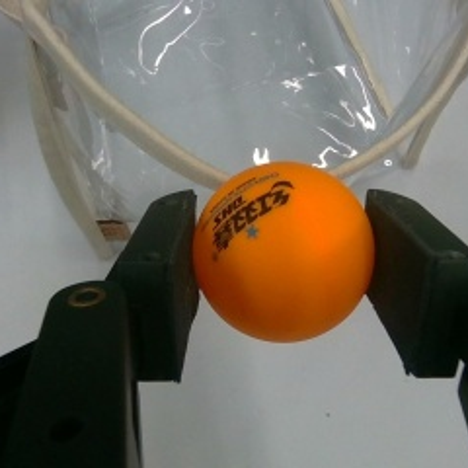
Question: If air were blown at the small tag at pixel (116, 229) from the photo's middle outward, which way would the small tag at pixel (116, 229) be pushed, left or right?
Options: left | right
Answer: left

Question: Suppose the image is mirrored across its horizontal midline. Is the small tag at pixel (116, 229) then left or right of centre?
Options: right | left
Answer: left

